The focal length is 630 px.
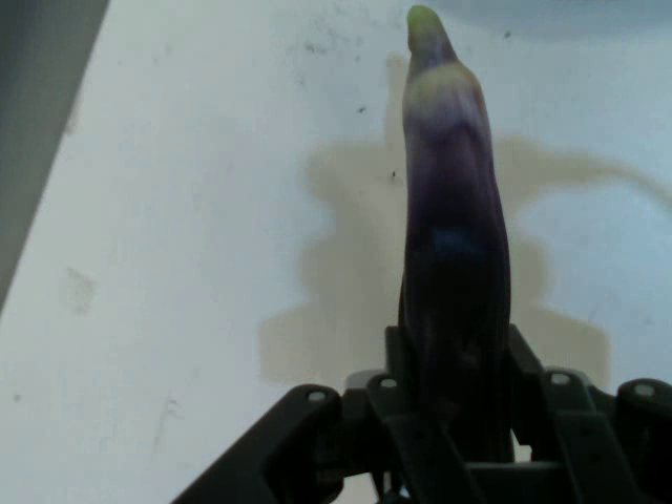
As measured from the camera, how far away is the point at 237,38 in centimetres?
29.0

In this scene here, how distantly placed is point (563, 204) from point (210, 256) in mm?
159

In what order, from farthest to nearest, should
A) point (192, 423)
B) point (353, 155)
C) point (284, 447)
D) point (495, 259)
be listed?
point (192, 423) > point (353, 155) > point (495, 259) > point (284, 447)

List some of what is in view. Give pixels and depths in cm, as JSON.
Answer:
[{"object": "eggplant", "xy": [453, 243], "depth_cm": 16.0}]

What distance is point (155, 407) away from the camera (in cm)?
31.6

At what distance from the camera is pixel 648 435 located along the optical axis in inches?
5.17

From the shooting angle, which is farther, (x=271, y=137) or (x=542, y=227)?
(x=271, y=137)

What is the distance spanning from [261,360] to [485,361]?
15.9cm

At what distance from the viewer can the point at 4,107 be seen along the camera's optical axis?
32.4 cm

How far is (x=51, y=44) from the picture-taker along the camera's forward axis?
0.314 meters

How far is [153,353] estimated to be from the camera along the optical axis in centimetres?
31.4

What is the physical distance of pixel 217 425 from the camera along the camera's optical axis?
0.307 m

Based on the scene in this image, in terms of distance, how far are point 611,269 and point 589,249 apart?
11mm

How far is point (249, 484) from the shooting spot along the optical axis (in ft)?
0.339

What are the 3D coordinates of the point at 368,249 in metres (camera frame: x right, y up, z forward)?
(0.014, 0.001, 0.280)

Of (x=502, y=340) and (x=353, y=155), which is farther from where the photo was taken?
(x=353, y=155)

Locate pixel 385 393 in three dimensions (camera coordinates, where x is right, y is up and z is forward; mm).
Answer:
(11, -31, 137)

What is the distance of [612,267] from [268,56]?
0.172 metres
